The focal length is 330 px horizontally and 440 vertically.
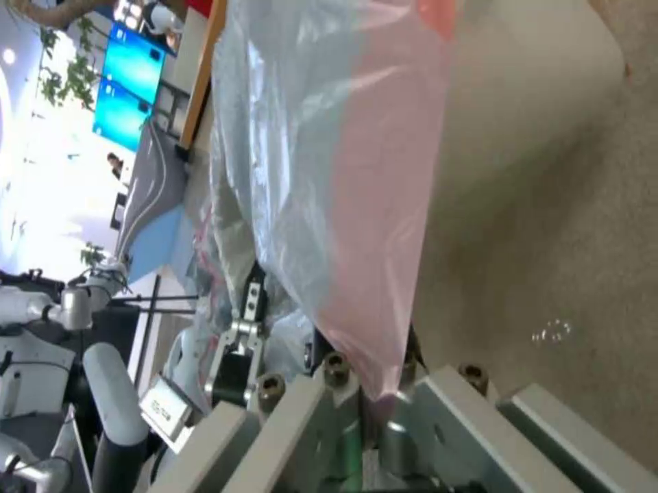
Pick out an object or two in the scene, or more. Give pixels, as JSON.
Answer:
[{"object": "trash can", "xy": [521, 103]}, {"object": "pink-tinted film", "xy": [373, 274]}]

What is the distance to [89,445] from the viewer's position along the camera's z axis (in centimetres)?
142.1

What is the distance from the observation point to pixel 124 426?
112.6cm
